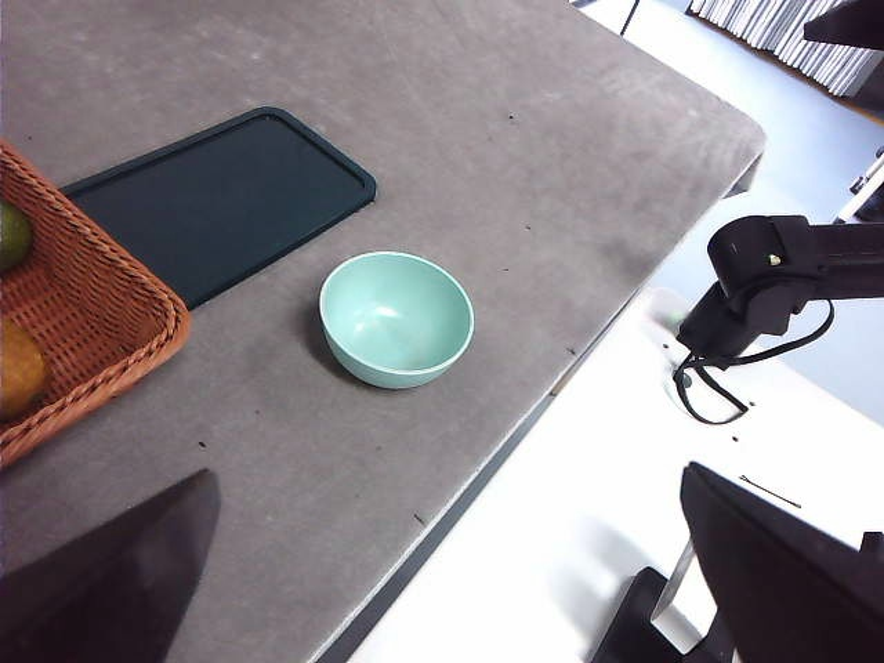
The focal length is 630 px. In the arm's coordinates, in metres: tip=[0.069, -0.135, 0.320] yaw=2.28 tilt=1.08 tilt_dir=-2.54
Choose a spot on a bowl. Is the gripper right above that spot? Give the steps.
Bowl: at (397, 318)
Where the gripper would land: below the picture
Error right in the picture ≈ 0.010 m
Error up in the picture ≈ 0.303 m
Picture right, in the arm's axes = (cos(yaw), sin(yaw)) = (cos(2.28), sin(2.28)) = (-0.651, 0.759)
Picture up, in the arm's axes = (-sin(yaw), cos(yaw)) = (-0.759, -0.651)
Move = error right · picture right + error up · picture up = 0.010 · (-0.651, 0.759) + 0.303 · (-0.759, -0.651) = (-0.236, -0.190) m
Goal = tip + move = (0.069, -0.135) + (-0.236, -0.190) = (-0.167, -0.325) m
Length of the move = √((-0.236)² + (-0.190)²) = 0.303 m
Lined up (within 0.02 m)? 0.303 ≥ 0.02, so no
